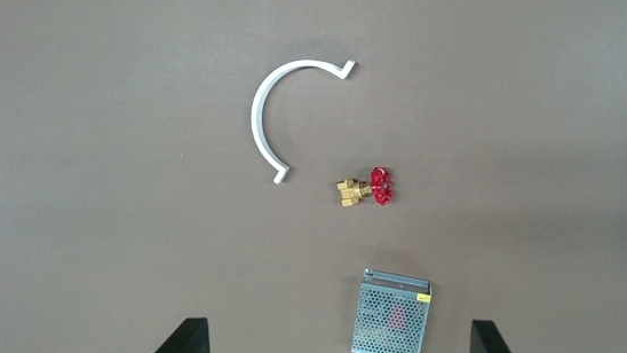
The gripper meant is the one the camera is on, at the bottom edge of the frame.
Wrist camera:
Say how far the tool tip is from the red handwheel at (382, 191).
434 millimeters.
